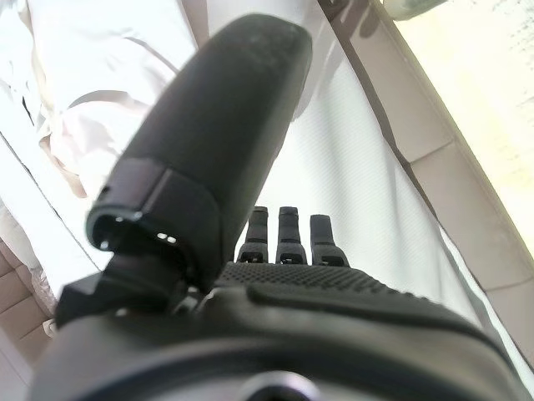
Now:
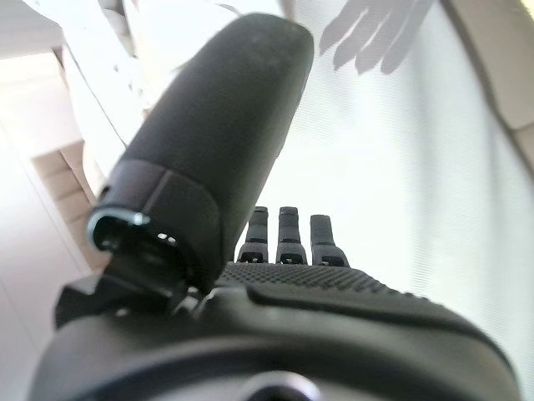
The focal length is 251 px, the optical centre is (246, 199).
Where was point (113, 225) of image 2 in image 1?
on the gripper
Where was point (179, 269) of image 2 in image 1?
on the gripper
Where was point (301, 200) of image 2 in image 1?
hidden
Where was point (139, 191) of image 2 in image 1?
on the gripper
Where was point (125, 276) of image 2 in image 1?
on the gripper
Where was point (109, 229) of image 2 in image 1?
on the gripper
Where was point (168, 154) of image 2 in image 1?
on the gripper
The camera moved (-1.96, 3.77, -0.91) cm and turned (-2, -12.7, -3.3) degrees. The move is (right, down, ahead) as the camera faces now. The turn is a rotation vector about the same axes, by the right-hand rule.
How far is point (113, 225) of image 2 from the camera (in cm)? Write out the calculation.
Match in image 1: it moves with the camera, so can't triangulate
Estimated depth ≈ 5.2 cm
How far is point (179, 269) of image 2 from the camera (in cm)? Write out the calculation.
Match in image 1: it moves with the camera, so can't triangulate
Estimated depth ≈ 5.4 cm
